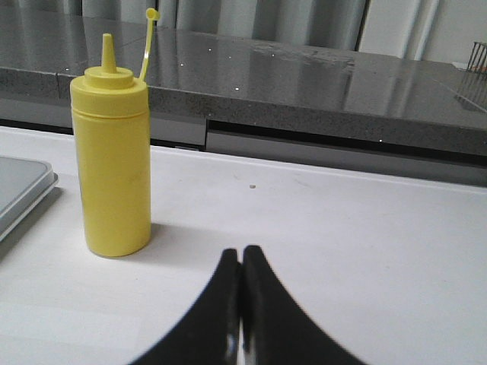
### What's the distance between the gripper's fingertips and the yellow bottle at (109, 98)?
A) 3.4 cm B) 11.9 cm C) 22.2 cm D) 6.4 cm
C

